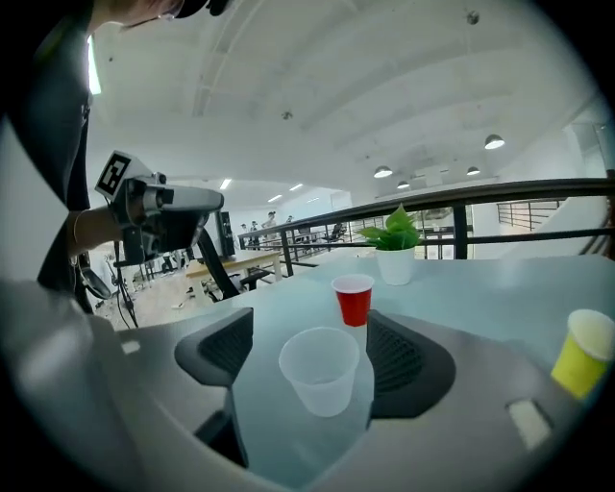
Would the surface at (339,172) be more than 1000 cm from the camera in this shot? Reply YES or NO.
NO

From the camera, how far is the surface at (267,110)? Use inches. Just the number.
95.7

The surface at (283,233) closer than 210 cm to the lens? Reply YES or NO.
YES

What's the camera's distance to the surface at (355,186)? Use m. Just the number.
5.728

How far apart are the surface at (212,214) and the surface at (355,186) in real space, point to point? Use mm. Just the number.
5772

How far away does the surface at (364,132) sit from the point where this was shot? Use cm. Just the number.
357.8

